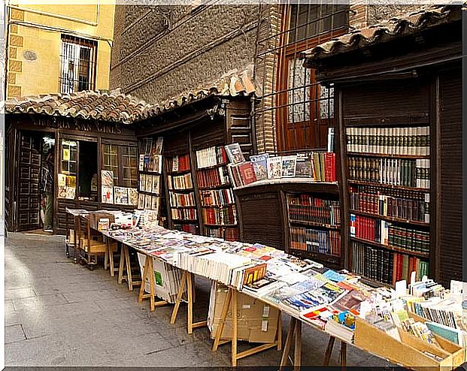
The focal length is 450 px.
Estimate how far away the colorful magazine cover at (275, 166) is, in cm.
594.1
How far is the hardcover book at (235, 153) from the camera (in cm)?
642.6
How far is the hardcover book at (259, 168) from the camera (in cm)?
612.9
